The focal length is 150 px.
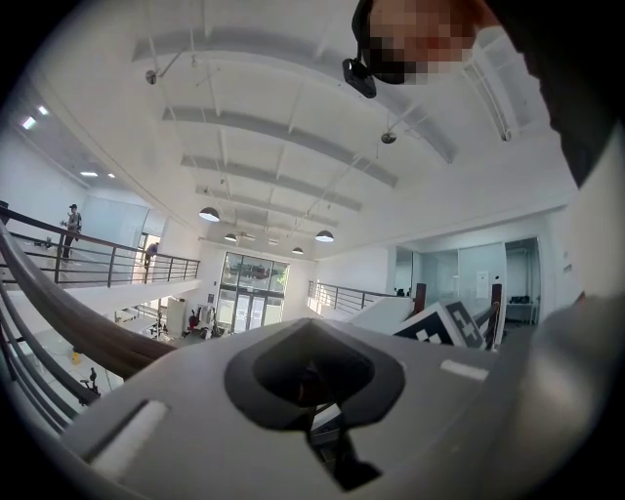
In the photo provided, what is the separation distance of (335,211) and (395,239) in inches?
75.45

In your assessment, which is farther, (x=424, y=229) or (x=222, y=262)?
(x=222, y=262)

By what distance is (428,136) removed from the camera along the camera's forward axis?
1327mm

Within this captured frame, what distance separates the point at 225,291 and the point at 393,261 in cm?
577.2

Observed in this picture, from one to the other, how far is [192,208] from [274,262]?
11.709 feet

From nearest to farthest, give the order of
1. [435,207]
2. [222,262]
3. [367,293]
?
[435,207] → [367,293] → [222,262]

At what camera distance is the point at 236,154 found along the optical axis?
93.33 inches

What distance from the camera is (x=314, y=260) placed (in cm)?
596.3

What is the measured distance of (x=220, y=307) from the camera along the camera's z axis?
508.3cm

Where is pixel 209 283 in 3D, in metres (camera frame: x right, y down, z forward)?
(-3.889, 1.294, 4.946)

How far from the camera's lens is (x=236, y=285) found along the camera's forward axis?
5.403m

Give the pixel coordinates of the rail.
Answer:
(73, 332)

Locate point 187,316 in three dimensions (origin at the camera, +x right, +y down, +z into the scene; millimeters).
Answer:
(-4700, 2560, 4404)

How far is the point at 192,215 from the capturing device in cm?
370.8

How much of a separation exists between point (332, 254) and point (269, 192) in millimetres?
2587

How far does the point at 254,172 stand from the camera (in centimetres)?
278.5

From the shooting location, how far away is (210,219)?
8.043 ft

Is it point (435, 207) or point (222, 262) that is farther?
point (222, 262)
